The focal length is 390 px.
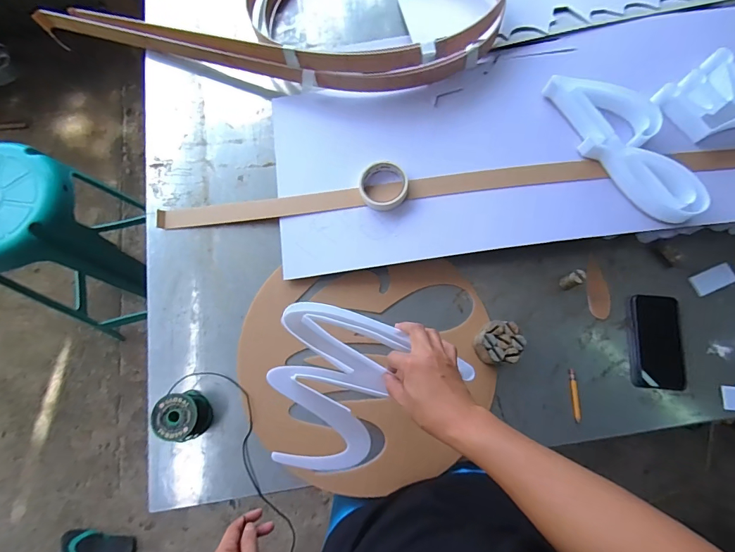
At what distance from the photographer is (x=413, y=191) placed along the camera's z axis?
28.48 inches

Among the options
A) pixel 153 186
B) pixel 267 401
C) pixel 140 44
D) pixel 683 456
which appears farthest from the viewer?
pixel 683 456

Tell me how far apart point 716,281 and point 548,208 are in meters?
0.34

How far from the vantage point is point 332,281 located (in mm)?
727

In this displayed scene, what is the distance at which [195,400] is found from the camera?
61.8 cm

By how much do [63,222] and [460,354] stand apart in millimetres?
913

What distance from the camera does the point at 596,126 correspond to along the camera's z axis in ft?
2.31

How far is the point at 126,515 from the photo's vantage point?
1266 millimetres

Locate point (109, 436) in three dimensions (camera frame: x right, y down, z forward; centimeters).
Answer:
(-86.1, 53.4, 130.9)

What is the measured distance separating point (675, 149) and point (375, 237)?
22.88 inches

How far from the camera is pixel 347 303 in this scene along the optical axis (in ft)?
2.35

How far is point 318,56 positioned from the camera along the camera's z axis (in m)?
0.73

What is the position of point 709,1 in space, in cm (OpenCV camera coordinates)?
(72.5, -58.3, 83.2)

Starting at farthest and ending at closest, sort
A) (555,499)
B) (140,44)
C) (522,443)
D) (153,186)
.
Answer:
(140,44)
(153,186)
(522,443)
(555,499)

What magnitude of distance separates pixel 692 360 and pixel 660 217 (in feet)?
0.84

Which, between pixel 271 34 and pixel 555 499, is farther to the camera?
pixel 271 34

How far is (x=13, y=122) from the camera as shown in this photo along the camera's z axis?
178.6cm

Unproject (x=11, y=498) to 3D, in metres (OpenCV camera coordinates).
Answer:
(-1.151, 0.720, 1.269)

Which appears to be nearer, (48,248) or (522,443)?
(522,443)

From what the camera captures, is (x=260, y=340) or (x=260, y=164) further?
(x=260, y=164)

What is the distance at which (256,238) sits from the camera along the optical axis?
74.4 centimetres

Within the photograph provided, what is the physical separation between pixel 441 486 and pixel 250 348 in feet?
1.25

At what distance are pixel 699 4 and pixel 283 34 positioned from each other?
0.89m
